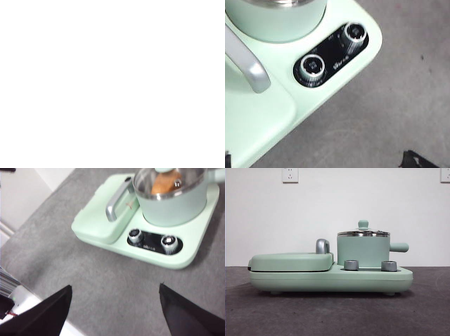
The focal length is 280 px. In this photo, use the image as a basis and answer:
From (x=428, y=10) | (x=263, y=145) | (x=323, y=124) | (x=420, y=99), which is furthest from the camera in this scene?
(x=428, y=10)

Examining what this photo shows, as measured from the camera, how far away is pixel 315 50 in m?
0.40

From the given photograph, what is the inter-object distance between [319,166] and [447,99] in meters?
0.24

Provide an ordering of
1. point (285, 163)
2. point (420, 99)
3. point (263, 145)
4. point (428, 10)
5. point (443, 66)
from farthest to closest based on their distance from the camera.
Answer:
point (428, 10) > point (443, 66) > point (420, 99) > point (285, 163) > point (263, 145)

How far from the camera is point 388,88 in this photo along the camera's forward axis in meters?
0.47

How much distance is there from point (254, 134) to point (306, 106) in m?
0.08

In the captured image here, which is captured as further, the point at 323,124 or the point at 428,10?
the point at 428,10

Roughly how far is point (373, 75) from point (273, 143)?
21.0cm

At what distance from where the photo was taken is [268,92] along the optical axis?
0.34 metres

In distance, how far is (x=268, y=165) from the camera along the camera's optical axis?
1.296 ft

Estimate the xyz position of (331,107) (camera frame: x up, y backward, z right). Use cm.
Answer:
(-3.8, -44.3, -0.9)

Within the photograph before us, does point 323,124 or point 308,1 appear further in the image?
point 323,124

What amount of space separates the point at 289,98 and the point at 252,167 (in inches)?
4.95

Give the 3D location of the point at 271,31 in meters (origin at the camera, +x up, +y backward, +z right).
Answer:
(0.069, -0.368, -0.086)

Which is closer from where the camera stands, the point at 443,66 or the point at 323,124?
the point at 323,124

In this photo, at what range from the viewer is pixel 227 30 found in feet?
1.04

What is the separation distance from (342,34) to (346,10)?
50 mm

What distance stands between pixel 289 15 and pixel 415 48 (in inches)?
10.22

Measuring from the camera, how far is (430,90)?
1.602 ft

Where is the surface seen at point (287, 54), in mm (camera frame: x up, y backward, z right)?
(41, -394, -70)

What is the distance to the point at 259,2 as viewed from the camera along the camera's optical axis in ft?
1.04

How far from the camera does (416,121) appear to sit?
0.46 m

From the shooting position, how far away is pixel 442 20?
21.44 inches
